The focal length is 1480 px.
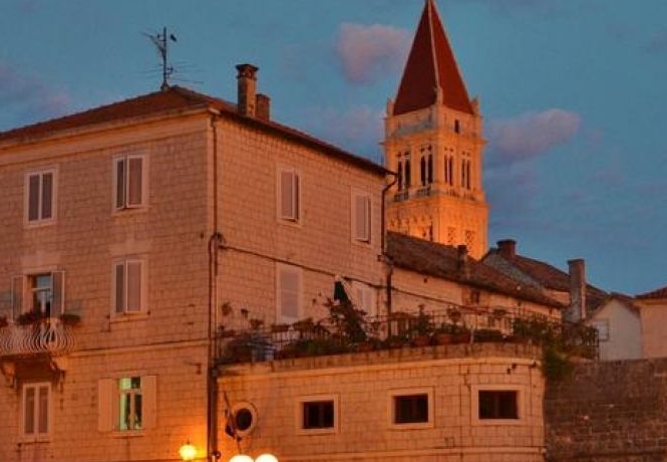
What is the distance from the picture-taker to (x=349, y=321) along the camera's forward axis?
42.0 metres

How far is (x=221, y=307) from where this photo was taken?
140 feet

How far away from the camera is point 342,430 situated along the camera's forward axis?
132 feet

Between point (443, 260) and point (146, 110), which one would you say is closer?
point (146, 110)

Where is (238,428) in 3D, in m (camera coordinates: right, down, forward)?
(-2.69, 5.55, 41.73)

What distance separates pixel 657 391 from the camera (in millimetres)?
37865

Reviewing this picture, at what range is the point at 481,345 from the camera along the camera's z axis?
1513 inches

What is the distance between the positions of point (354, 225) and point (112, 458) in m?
11.2

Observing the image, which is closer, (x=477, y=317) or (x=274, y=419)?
(x=274, y=419)

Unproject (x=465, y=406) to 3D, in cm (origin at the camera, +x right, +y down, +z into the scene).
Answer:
(344, 455, 3826)

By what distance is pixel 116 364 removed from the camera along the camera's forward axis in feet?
144

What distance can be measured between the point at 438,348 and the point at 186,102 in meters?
12.6

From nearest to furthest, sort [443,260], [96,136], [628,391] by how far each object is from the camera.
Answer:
[628,391], [96,136], [443,260]

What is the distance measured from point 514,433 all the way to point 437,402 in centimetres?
216

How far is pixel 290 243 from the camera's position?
150 feet

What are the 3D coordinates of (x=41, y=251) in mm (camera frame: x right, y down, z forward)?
(-8964, 650, 46242)

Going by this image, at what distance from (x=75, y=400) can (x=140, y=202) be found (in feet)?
20.5

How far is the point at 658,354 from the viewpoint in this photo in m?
58.9

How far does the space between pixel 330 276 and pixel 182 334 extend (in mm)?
6317

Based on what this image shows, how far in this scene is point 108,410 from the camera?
44.0 metres

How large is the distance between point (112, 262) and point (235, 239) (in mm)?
3893

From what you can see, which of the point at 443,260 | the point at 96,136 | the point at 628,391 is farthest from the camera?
the point at 443,260
